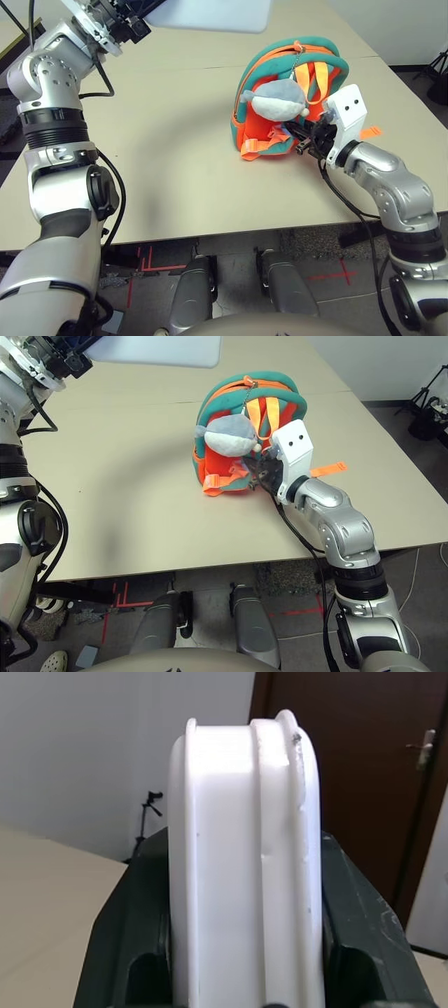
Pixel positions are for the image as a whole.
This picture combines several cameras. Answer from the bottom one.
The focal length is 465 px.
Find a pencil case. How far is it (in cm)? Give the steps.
Location: (246, 879)
Edge pixels: (170, 871), (319, 867)
Size in the image = √((319 - 170)² + (871 - 867)²) = 149 px
Physical size ≈ 2.7 cm
Depth = focal length × physical size / size in the image = 465 × 2.7 / 149 = 8.4 cm
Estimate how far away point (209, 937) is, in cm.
8.2
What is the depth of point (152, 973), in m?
0.079
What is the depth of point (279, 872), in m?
0.082
